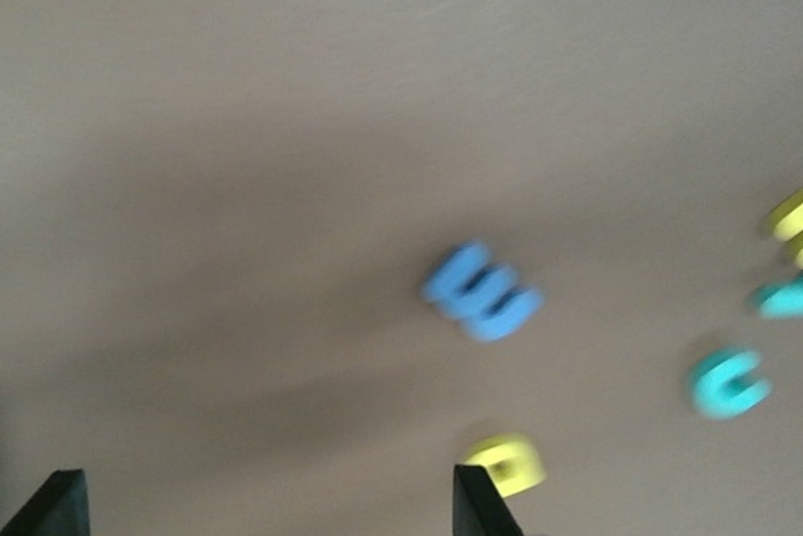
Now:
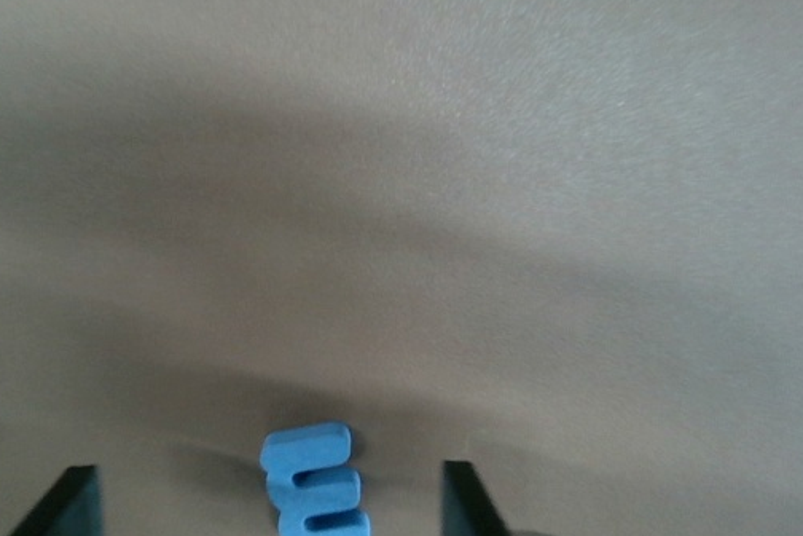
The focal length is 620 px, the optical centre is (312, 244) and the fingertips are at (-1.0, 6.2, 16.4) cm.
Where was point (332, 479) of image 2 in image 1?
[488, 276]
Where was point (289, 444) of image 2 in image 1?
[445, 274]
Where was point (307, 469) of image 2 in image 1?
[464, 281]
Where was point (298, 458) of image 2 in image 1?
[456, 278]
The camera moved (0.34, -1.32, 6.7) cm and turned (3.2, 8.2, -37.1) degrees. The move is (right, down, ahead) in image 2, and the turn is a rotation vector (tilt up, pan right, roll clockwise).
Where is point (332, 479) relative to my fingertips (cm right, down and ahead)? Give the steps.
In image 1: (488, 276)
Lens distortion: small
Corrected for the turn = (488, 276) rotated by (-3.2, -8.2, 37.1) degrees = (338, 378)
Disparity in y = 378 − 479 = -101 px
Pixels from centre = 378 − 244 = 134 px
Depth = (focal length × move down − pixels from centre × move ahead) / disparity = (620 × (-1.32) − 134 × 6.7) / (-101) = (-818.4 − 897.8) / (-101) = -1716.2 / (-101) = 17.0 cm
Right of the camera = (x − centre x) × depth / focal length = (332 − 312) × 17.0 / 620 = 0.5 cm
Down from the camera = (y − centre y) × depth / focal length = (479 − 244) × 17.0 / 620 = 6.4 cm
From the fingertips = (right, down, depth) − fingertips = (0.5, 6.4, 17.0) − (-1.0, 6.2, 16.4) = (1.5, 0.2, 0.6) cm
If I closed now, would that point be between the fingertips? maybe
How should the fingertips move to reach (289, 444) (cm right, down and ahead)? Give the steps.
In image 1: (445, 274)
Lens distortion: small
Corrected for the turn = (445, 274) rotated by (-3.2, -8.2, 37.1) degrees = (306, 352)
Disparity in y = 352 − 444 = -92 px
Pixels from centre = 352 − 244 = 108 px
Depth = (focal length × move down − pixels from centre × move ahead) / disparity = (620 × (-1.32) − 108 × 6.7) / (-92) = (-818.4 − 723.6) / (-92) = -1542 / (-92) = 16.8 cm
Right of the camera = (x − centre x) × depth / focal length = (289 − 312) × 16.8 / 620 = -0.6 cm
Down from the camera = (y − centre y) × depth / focal length = (444 − 244) × 16.8 / 620 = 5.4 cm
From the fingertips = (right, down, depth) − fingertips = (-0.6, 5.4, 16.8) − (-1.0, 6.2, 16.4) = (0.4, -0.8, 0.4) cm
If I closed now, would that point be between the fingertips? yes
